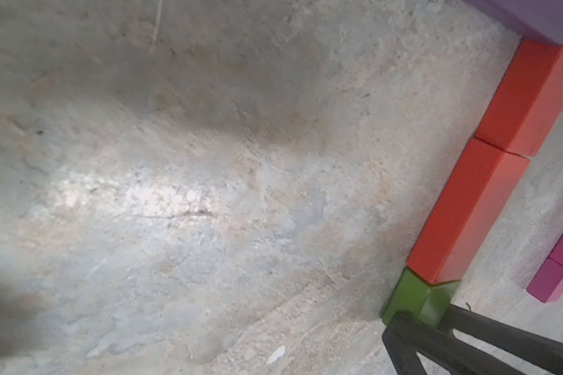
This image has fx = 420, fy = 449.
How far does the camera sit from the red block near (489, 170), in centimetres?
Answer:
It's 16.5 centimetres away.
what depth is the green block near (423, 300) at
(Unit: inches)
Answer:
7.3 inches or so.
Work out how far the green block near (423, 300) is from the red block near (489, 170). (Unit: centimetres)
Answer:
I get 6.1 centimetres.
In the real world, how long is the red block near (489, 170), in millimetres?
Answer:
About 60 millimetres, I think.
